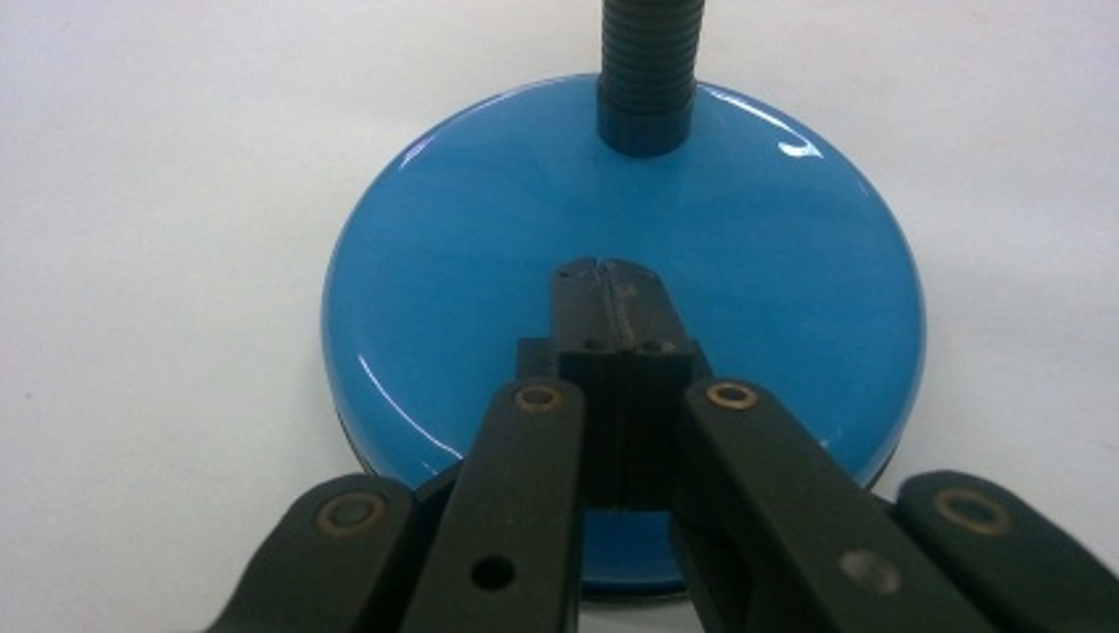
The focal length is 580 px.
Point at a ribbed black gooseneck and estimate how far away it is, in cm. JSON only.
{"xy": [650, 27], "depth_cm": 12.6}
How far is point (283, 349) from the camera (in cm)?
15.1
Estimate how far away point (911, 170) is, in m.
0.178
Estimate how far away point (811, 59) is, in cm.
21.0
